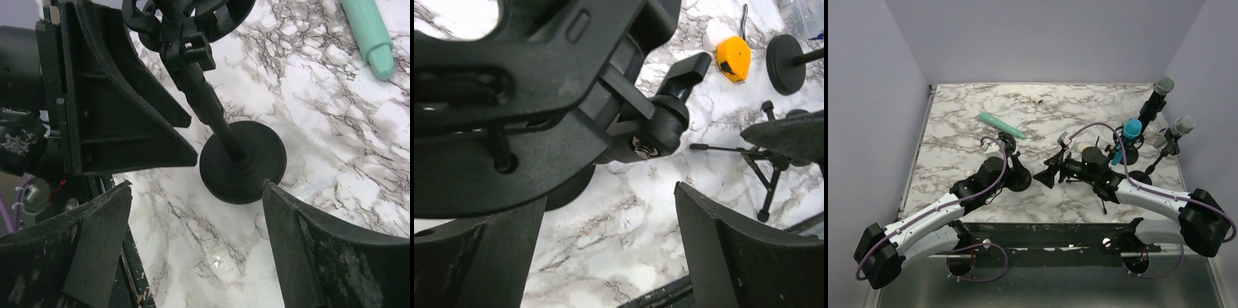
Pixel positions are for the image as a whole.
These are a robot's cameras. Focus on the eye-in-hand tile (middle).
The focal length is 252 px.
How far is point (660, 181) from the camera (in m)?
0.311
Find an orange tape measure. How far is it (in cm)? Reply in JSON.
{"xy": [734, 56], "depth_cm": 36.2}
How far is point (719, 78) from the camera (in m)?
0.373
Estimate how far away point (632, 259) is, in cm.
28.8
